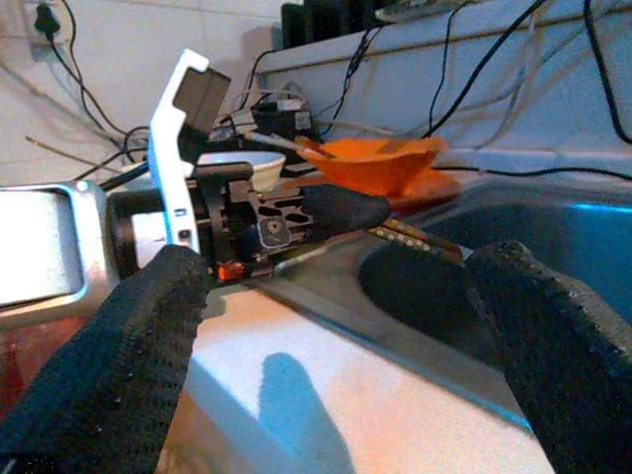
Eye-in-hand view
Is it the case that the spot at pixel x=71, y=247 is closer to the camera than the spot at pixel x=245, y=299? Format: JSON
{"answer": true}
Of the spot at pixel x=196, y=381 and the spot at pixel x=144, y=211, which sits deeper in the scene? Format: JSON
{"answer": "spot at pixel x=196, y=381"}
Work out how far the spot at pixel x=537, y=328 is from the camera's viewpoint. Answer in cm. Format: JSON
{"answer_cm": 7.4}
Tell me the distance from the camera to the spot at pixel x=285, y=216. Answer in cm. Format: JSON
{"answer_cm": 20.3}
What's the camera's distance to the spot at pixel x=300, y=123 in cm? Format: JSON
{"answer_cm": 81.0}
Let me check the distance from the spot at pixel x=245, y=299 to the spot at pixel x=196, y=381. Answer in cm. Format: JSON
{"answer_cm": 6.2}
